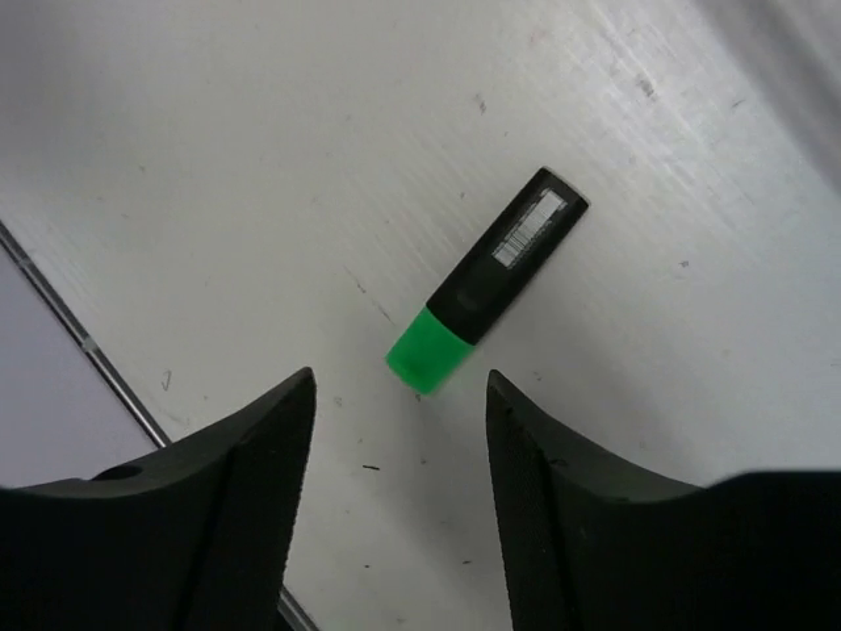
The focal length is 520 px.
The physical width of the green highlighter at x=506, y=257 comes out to 3 centimetres.
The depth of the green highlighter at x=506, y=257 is 20 centimetres.
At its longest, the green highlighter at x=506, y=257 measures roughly 10 centimetres.
